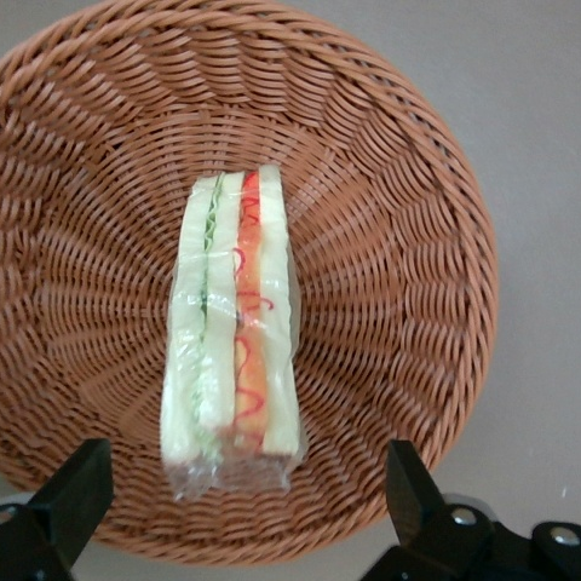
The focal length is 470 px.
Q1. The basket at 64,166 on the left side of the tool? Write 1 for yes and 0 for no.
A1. 1

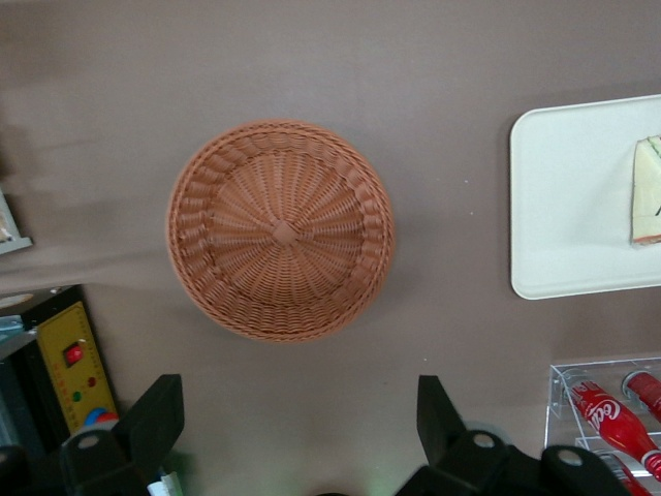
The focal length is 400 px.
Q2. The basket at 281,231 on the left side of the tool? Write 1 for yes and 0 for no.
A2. 1

